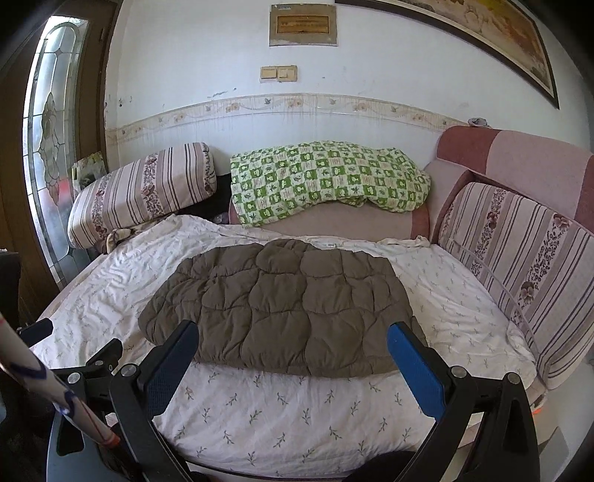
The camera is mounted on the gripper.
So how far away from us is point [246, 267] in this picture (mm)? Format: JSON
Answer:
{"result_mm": 464}
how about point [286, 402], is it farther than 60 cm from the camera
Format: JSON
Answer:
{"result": false}
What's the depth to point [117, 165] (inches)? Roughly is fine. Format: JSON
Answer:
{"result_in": 40}
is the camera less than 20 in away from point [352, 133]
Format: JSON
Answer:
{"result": false}
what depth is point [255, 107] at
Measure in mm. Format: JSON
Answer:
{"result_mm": 908}
